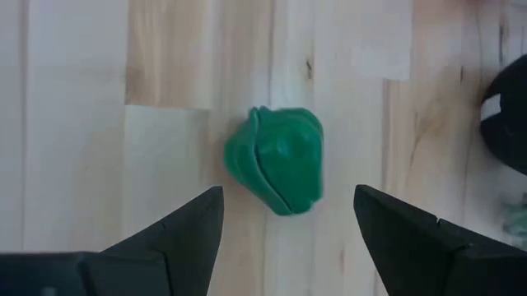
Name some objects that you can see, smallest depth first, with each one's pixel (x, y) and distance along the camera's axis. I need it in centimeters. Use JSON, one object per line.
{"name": "green plastic object", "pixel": [277, 155], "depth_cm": 11.5}
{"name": "black round object", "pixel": [503, 125], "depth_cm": 17.0}

